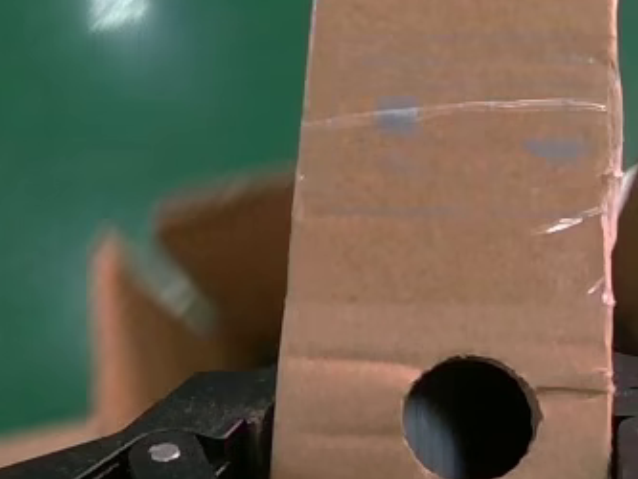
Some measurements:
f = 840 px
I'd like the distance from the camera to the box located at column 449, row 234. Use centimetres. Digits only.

13.3

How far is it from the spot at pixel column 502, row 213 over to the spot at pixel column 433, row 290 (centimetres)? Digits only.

1.7

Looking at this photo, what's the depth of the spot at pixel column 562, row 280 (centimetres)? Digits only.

12.7

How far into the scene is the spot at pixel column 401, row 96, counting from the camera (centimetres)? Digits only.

14.0

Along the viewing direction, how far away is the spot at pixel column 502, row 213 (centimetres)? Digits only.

13.2

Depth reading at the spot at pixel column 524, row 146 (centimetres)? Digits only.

13.4

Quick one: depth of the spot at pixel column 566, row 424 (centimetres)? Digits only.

12.1

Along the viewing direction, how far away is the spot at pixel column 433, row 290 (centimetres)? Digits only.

13.1

